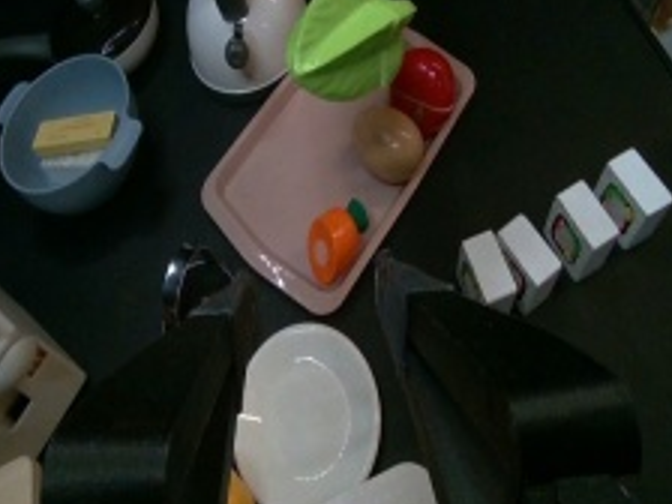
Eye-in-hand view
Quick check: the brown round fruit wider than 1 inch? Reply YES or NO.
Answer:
YES
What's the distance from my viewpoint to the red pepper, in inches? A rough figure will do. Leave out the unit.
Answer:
14
